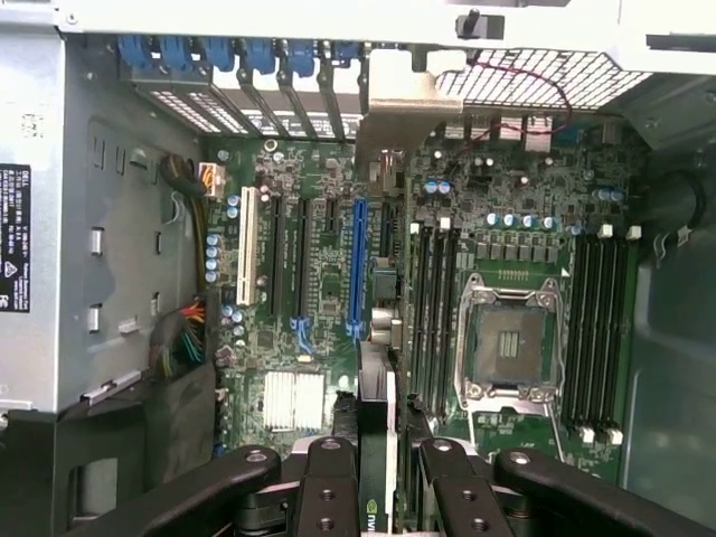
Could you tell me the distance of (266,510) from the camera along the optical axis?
93mm

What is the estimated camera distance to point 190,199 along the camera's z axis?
30.8 centimetres

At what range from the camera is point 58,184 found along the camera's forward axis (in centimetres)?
18.9

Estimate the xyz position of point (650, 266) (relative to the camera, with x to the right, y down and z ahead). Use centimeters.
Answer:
(20.9, -0.5, 31.1)

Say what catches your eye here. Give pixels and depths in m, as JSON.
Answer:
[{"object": "gpu", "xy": [376, 403], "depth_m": 0.129}, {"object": "CPU socket", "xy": [509, 341], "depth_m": 0.328}]

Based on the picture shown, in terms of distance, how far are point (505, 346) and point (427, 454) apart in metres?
0.244

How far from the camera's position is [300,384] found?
33.2 centimetres

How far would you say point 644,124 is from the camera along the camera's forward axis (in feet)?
0.849

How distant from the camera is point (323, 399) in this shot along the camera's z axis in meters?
0.333

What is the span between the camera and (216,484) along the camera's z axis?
0.284 feet

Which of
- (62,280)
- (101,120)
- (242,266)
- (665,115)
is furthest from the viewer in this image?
(242,266)

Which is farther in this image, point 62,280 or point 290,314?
point 290,314

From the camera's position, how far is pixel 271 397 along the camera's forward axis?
331 millimetres

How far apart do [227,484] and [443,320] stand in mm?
256

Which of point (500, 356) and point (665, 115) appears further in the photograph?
point (500, 356)

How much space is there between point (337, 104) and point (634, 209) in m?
0.231

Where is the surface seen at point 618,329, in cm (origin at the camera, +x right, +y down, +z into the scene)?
(19.1, 4.1, 32.0)

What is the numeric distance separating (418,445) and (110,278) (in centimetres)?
19.2
